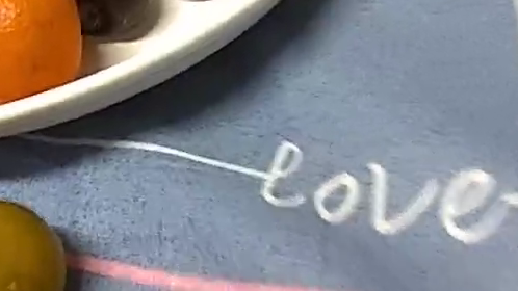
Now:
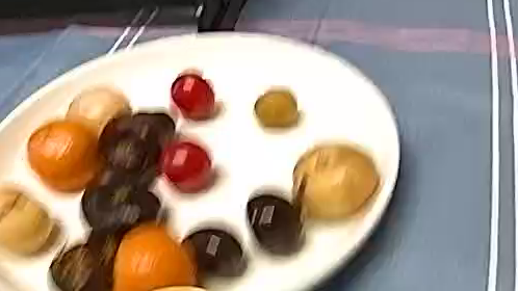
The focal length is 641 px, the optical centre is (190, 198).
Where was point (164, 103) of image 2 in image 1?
out of view
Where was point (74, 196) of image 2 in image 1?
out of view
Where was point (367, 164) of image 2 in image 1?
out of view
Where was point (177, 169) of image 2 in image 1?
out of view
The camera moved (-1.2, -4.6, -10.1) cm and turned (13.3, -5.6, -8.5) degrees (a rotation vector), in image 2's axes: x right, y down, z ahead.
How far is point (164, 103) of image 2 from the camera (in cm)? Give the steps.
Same point in image 1: out of view, so can't triangulate
Estimated depth ~ 43.9 cm
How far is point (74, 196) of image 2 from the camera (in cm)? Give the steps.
Same point in image 1: out of view, so can't triangulate
Estimated depth ~ 39.0 cm
